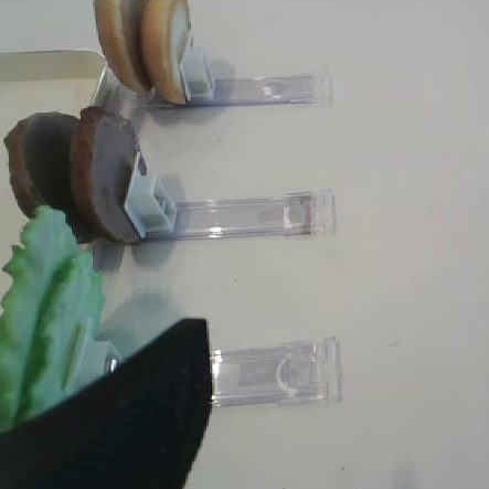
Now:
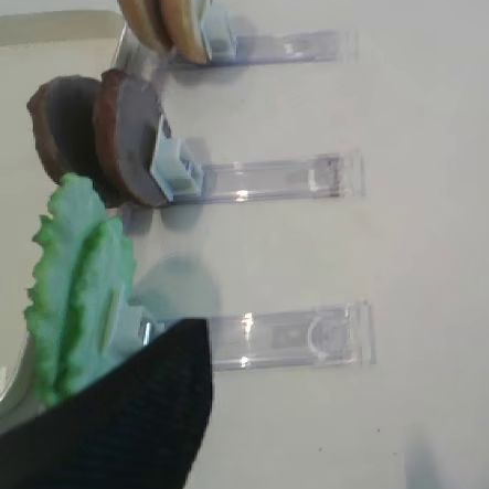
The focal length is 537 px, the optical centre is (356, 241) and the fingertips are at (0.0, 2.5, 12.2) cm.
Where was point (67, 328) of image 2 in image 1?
[32, 360]
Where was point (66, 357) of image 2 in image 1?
[29, 389]
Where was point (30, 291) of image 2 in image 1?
out of view
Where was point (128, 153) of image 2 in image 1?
[103, 189]
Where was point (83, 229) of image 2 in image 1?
[54, 261]
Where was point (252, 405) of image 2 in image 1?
[217, 445]
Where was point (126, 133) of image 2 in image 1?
[102, 168]
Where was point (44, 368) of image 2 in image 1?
[6, 399]
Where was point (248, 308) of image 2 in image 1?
[217, 345]
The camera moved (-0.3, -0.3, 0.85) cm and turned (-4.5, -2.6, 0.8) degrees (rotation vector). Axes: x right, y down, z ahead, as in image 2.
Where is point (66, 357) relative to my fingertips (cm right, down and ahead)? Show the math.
Match in image 1: (29, 389)
Lens distortion: small, but the parallax is too slight for a reliable depth
Depth ≈ 23.8 cm
Right of the camera ≈ -12.7 cm
Down from the camera ≈ 5.1 cm
Offset = (right, down, depth) - fingertips = (-12.7, 5.1, 23.8) - (0.0, 2.5, 12.2) = (-12.7, 2.6, 11.6) cm
Between the fingers? no
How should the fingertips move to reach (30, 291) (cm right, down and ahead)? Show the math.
Match in image 1: out of view, so can't triangulate
Depth ≈ 21.9 cm
Right of the camera ≈ -13.1 cm
Down from the camera ≈ 2.0 cm
Offset = (right, down, depth) - fingertips = (-13.1, 2.0, 21.9) - (0.0, 2.5, 12.2) = (-13.1, -0.5, 9.7) cm
Between the fingers? no
